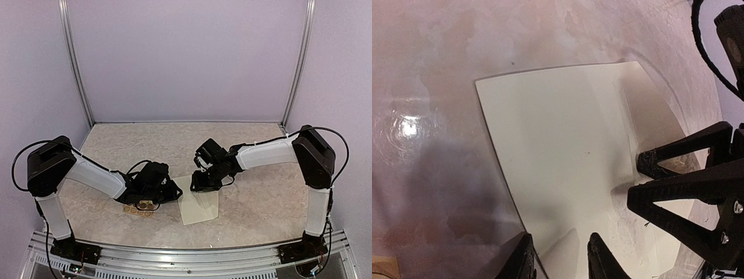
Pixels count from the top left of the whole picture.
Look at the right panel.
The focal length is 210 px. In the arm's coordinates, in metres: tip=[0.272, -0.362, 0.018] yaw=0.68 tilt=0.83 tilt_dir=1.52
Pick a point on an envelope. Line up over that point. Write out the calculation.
Envelope: pixel (564, 151)
Going straight down, the gripper lands at: (548, 236)
Gap right in the picture: about 0.011 m
Gap up in the picture: about 0.047 m
Picture right, in the arm's axes = (cos(yaw), sin(yaw)) = (cos(0.68), sin(0.68)) = (0.778, 0.629)
Picture up, in the arm's axes = (-sin(yaw), cos(yaw)) = (-0.629, 0.778)
Move = gap right * picture right + gap up * picture up = 0.011 * (0.778, 0.629) + 0.047 * (-0.629, 0.778) = (-0.021, 0.043) m
Target = tip + move = (0.272, -0.362) + (-0.021, 0.043) = (0.251, -0.319) m
Length of the move = sqrt((-0.021)^2 + 0.043^2) = 0.048 m
Lined up before moving (within 0.02 m)? 0.048 >= 0.02, so no
